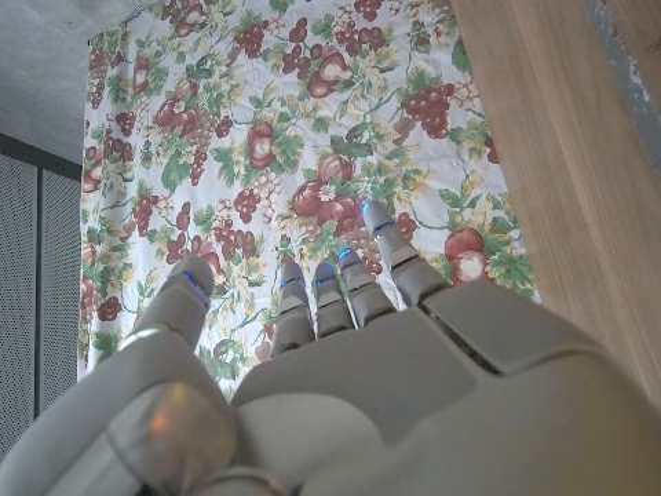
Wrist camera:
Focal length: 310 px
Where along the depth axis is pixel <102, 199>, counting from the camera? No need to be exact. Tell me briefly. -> 69 centimetres, roughly.
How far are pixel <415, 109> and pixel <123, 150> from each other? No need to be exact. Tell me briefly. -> Straight line: 65 centimetres.
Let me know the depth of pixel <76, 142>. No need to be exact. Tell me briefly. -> Close to 128 centimetres.
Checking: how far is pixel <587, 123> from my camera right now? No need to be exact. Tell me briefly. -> About 25 centimetres from the camera.
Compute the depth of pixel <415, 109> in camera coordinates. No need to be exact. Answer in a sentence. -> It's 52 centimetres away.
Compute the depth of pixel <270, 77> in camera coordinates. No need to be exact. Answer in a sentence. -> That's 63 centimetres.
